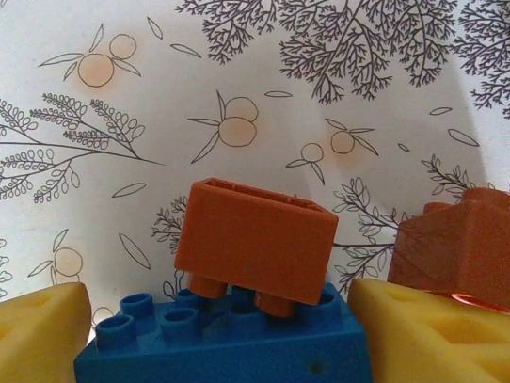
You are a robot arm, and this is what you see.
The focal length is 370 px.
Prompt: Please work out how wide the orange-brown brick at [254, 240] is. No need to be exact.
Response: About 0.03 m

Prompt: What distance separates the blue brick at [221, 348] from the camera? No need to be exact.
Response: About 0.07 m

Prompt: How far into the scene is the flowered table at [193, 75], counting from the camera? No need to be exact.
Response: About 0.11 m

